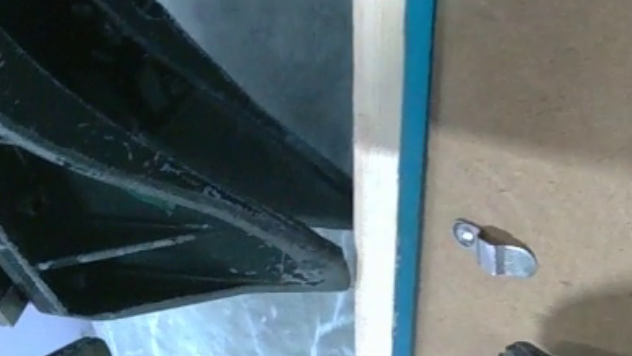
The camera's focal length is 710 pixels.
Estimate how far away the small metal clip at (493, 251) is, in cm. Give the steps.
True span ≈ 2.0 cm
Edges: (453, 228), (532, 274)
Span in the image = sqrt((532 - 453)^2 + (274 - 228)^2) = 91 px
Depth = focal length * true span / span in the image = 710 * 2.0 / 91 = 15.6 cm
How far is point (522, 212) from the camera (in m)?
0.14
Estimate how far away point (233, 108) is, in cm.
17.8
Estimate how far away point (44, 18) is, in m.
0.17
